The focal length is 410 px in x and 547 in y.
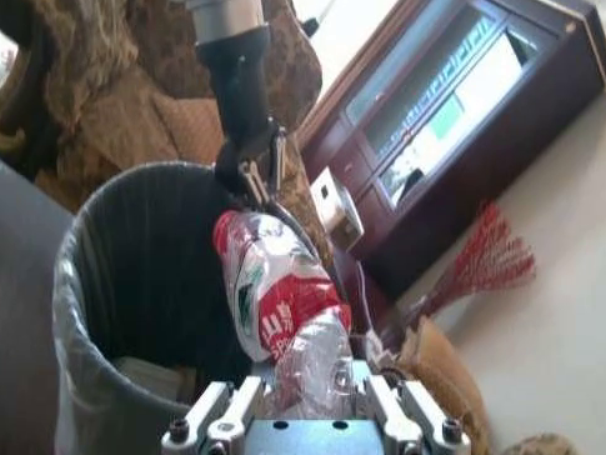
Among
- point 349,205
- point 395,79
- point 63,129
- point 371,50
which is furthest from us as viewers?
point 371,50

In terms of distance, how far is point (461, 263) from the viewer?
2.37m

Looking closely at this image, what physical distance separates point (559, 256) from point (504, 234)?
27.5 centimetres

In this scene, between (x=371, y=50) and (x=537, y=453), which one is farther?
(x=371, y=50)

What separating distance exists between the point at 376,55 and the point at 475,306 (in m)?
2.08

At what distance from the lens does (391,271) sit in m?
2.75

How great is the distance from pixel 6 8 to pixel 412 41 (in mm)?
3066

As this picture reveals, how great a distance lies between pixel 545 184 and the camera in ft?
8.13

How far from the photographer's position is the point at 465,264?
7.753 feet

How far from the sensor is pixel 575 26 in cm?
223.6

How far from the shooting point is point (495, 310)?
2.33m

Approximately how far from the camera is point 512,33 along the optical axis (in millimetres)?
2568

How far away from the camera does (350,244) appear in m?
2.52

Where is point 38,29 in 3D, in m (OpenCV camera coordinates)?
(-0.646, -0.362, 0.956)

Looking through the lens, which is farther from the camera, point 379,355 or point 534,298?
point 534,298

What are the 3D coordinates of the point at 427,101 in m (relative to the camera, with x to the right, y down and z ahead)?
(0.875, -0.663, 2.936)

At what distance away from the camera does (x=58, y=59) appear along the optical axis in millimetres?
987

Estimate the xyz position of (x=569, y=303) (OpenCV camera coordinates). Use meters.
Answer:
(1.328, 0.285, 2.090)

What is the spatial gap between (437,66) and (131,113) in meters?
2.41

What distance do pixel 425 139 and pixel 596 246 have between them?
106.5 cm

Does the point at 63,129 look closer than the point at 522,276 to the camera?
Yes

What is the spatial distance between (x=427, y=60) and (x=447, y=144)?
78.9 cm

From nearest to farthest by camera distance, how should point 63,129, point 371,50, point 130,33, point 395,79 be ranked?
point 63,129 → point 130,33 → point 395,79 → point 371,50
